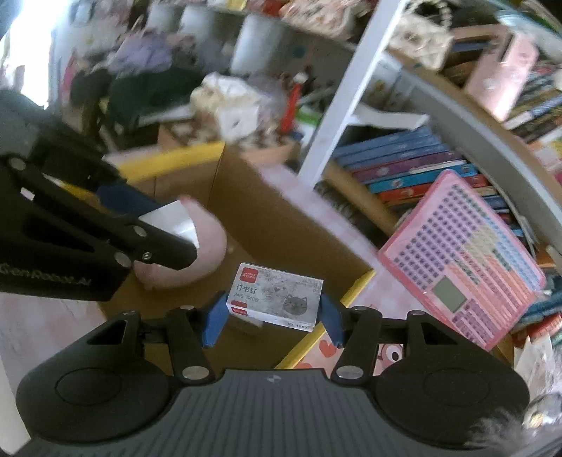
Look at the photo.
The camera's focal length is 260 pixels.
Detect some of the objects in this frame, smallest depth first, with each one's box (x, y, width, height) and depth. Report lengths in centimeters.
pink plush toy: [134, 196, 93, 93], 26.7 cm
white quilted handbag: [389, 0, 64, 71], 29.0 cm
brown cardboard box: [100, 152, 270, 222], 31.7 cm
book: [483, 195, 26, 15], 35.6 cm
book: [387, 186, 110, 24], 36.4 cm
book: [377, 175, 112, 27], 37.4 cm
book: [368, 164, 110, 29], 38.1 cm
book: [361, 159, 107, 25], 39.9 cm
book: [336, 135, 105, 31], 41.8 cm
book: [332, 126, 100, 33], 42.4 cm
book: [344, 143, 107, 29], 42.8 cm
book: [352, 151, 111, 31], 47.0 cm

